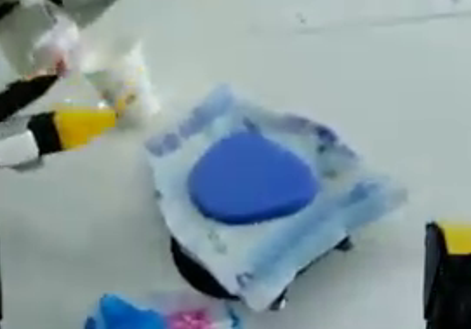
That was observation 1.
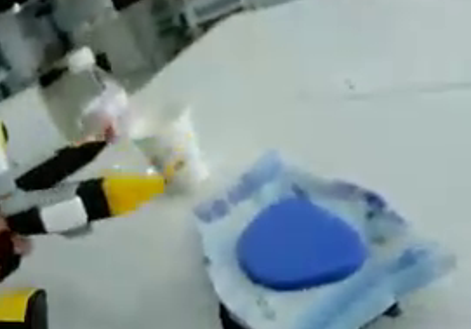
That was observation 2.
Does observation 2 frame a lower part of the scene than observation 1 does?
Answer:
No.
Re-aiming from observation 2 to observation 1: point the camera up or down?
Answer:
Down.
